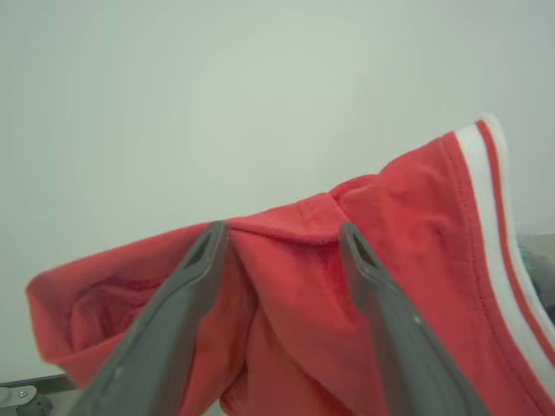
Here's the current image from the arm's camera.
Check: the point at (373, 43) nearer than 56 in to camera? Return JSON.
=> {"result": true}
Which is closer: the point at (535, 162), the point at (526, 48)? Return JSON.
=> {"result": "point at (526, 48)"}
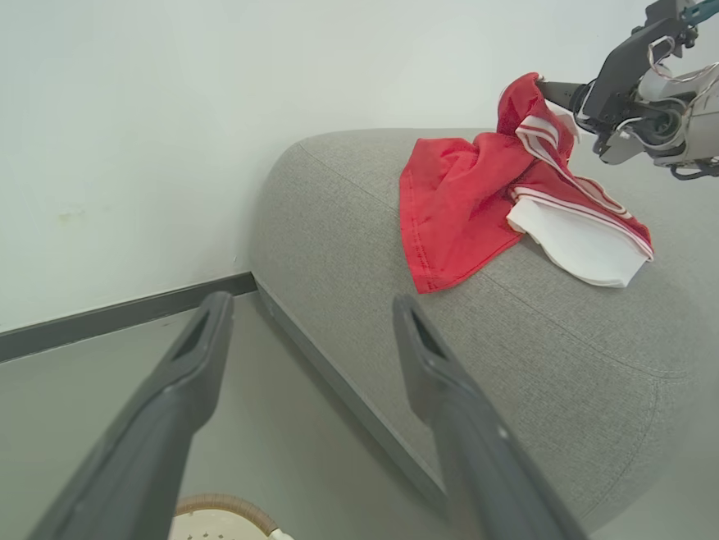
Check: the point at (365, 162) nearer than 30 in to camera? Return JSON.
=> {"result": true}
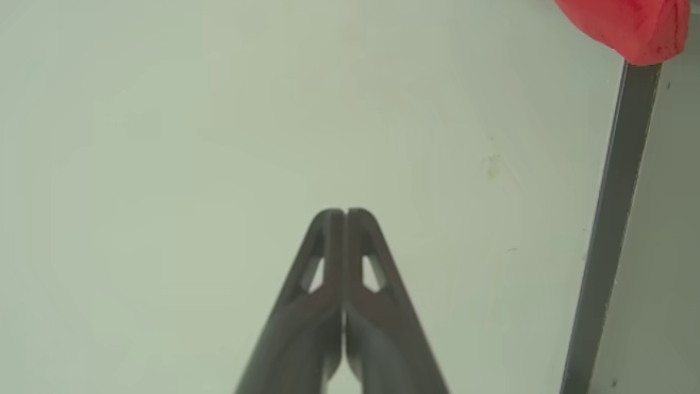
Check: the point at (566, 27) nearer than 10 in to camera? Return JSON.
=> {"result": false}
